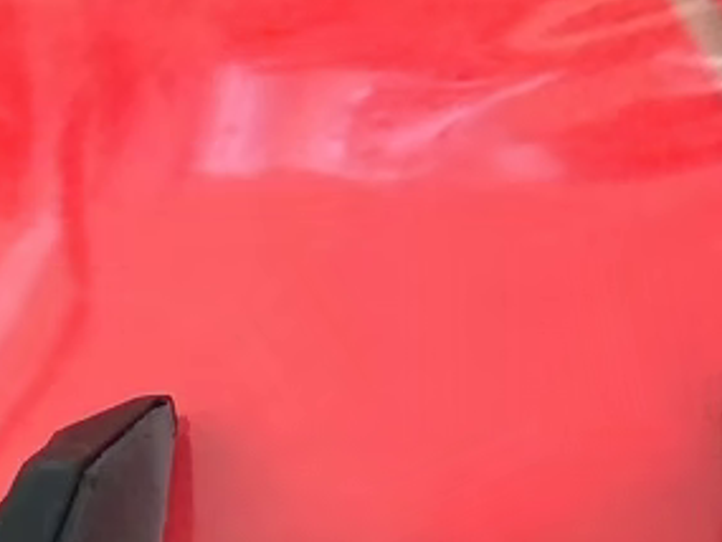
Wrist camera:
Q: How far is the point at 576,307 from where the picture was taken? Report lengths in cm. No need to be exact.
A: 14 centimetres.
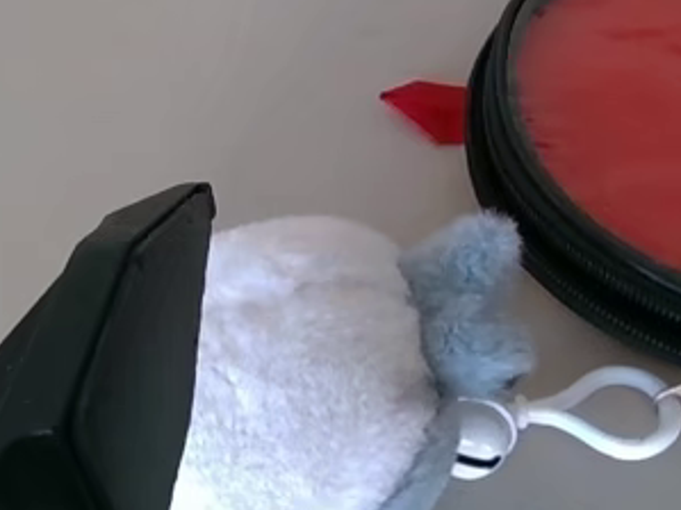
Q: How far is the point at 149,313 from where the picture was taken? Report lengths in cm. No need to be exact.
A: 10 centimetres.
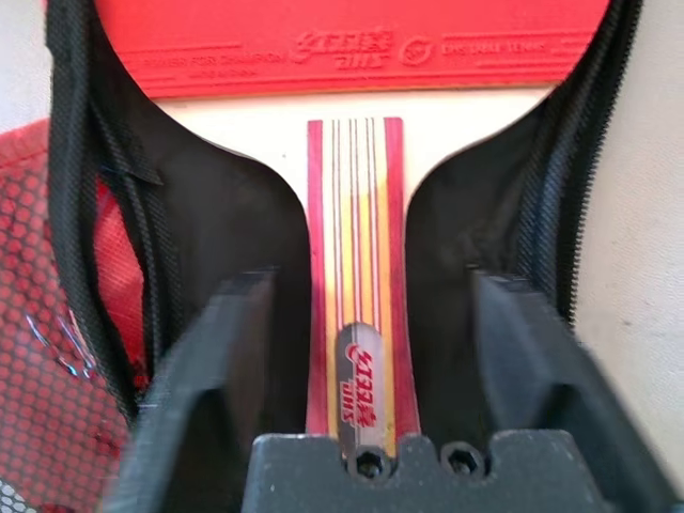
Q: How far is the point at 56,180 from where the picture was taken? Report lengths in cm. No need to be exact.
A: 11 centimetres.
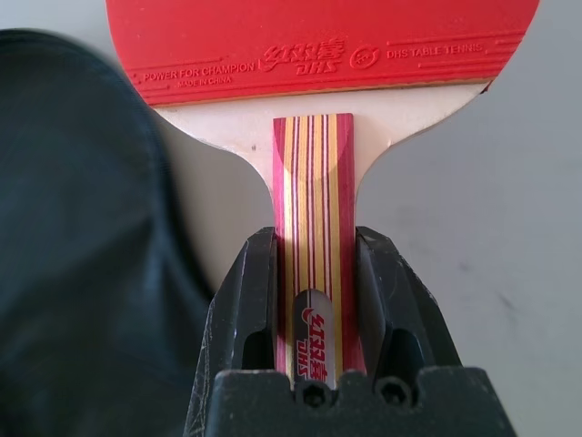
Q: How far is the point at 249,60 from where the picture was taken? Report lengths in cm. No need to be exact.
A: 10 centimetres.
